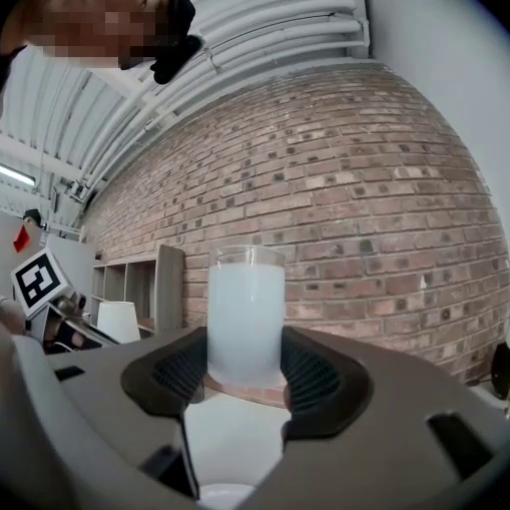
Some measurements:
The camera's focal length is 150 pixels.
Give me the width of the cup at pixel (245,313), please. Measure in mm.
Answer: 49 mm.
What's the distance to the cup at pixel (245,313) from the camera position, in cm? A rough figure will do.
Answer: 8 cm.
